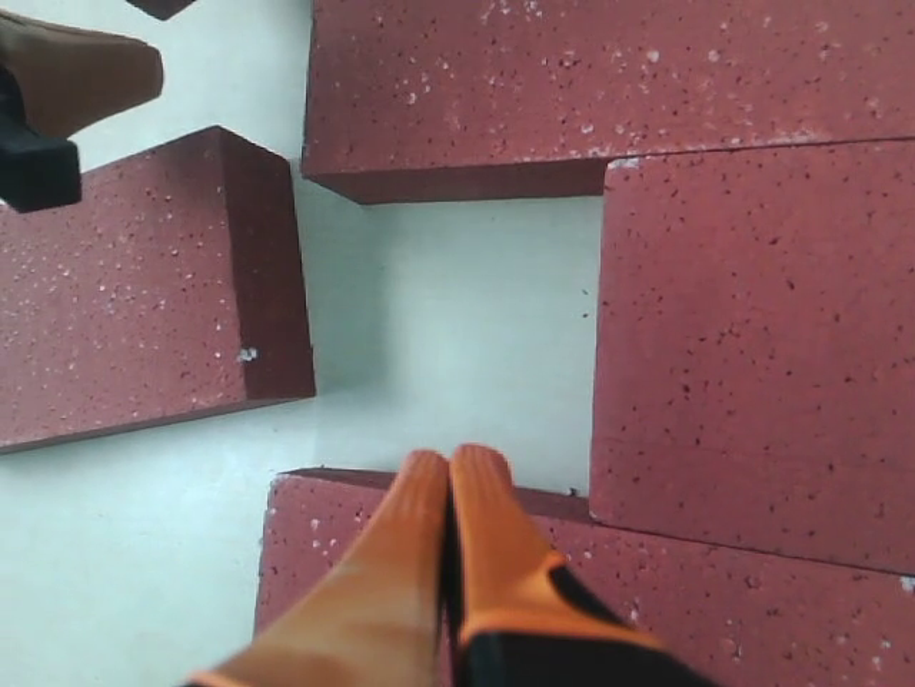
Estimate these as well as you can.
fingertip-to-brick at (153,294) lateral offset - left 11.3cm
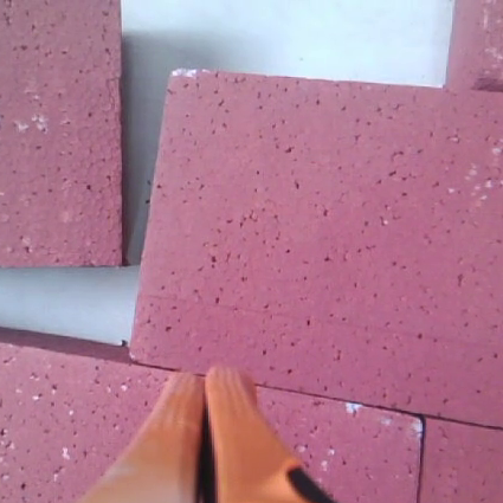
fingertip-to-brick at (373,245) lateral offset - right 6.2cm
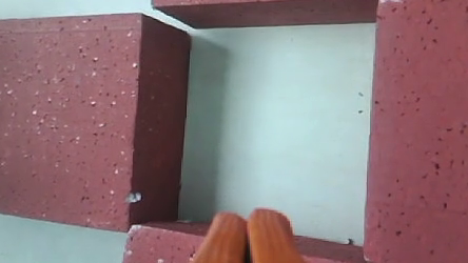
fingertip-to-brick at (50,118) lateral offset - left 11.6cm
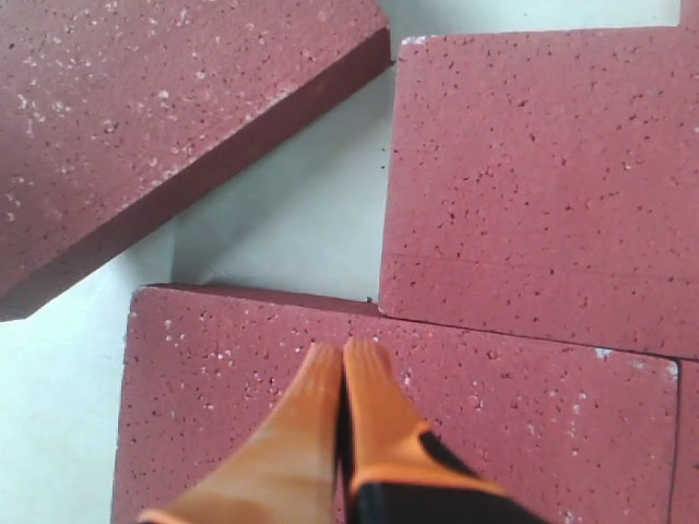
fingertip-to-brick at (137,104) lateral offset - left 9.0cm
